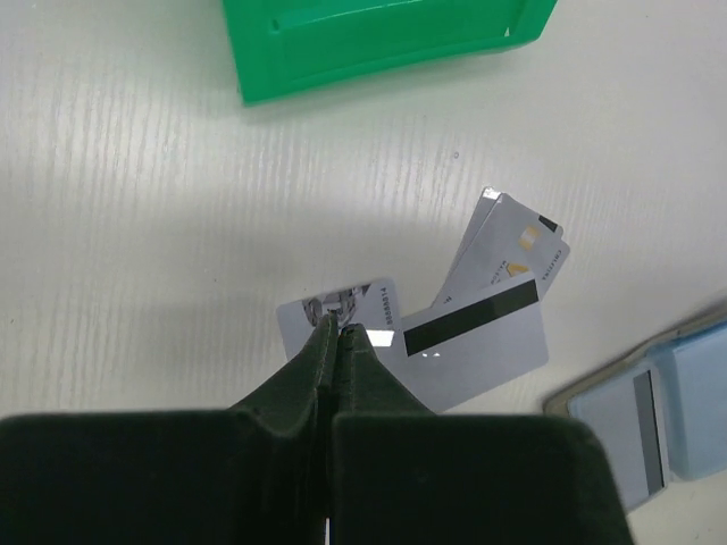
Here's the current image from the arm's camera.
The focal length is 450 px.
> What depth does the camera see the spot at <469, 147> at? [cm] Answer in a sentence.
Along the camera's viewing axis, the spot at <469, 147> is 20.8 cm out.
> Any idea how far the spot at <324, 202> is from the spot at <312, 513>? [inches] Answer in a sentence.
The 3D distance between the spot at <324, 202> and the spot at <312, 513> comes to 5.6 in.
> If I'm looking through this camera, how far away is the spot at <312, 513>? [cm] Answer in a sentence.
Seen from the camera, the spot at <312, 513> lies at a depth of 6.6 cm.
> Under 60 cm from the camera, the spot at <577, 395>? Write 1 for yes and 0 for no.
1
